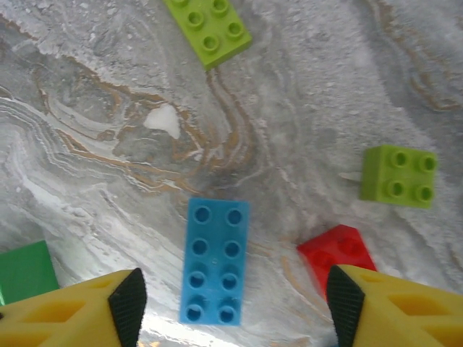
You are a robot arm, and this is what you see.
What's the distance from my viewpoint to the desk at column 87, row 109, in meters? It's 0.161 m away.
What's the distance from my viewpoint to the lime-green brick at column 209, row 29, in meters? It's 0.159 m away.
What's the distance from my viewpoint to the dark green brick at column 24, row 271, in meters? It's 0.133 m away.
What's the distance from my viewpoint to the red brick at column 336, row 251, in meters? It's 0.148 m away.
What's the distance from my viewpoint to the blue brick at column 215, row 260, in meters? It's 0.143 m away.
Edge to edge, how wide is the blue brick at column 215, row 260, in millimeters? I'd say 31 mm.
